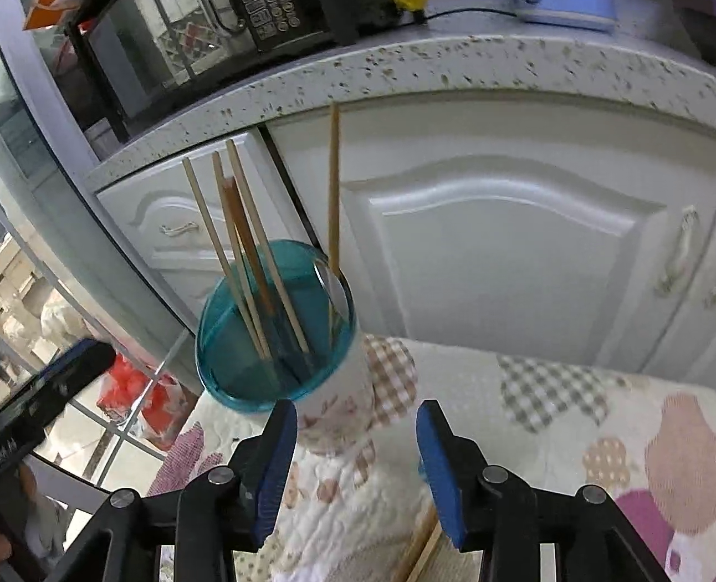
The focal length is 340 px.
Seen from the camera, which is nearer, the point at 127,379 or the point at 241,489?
the point at 241,489

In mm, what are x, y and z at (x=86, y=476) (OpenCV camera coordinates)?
(-1098, 714, 891)

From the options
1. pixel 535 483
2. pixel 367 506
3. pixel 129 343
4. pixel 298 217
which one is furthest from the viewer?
pixel 129 343

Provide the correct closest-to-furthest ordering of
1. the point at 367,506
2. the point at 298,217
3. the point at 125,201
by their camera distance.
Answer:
the point at 367,506 → the point at 298,217 → the point at 125,201

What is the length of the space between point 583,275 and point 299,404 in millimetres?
293

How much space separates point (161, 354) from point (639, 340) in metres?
0.954

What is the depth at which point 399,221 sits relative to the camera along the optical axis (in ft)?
1.141

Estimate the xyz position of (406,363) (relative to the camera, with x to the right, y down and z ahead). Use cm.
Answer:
(4.5, 6.6, 30.9)

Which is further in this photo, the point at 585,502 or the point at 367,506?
the point at 367,506

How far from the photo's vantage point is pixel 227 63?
0.351 metres

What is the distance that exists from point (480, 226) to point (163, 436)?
92.5cm

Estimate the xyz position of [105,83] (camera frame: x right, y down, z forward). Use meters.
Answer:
(-0.465, -0.407, 0.421)

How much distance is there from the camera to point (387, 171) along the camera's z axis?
12.10 inches

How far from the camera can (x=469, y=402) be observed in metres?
0.266

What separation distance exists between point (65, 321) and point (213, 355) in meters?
1.259

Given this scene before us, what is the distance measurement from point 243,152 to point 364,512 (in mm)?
353

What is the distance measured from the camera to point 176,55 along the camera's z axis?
1.158 feet

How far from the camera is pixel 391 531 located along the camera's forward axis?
0.685 ft

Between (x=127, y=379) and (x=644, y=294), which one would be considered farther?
(x=127, y=379)

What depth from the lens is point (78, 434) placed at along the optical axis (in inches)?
42.07

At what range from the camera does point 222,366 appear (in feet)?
0.750

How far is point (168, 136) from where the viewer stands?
335mm

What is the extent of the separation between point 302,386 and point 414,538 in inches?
5.72
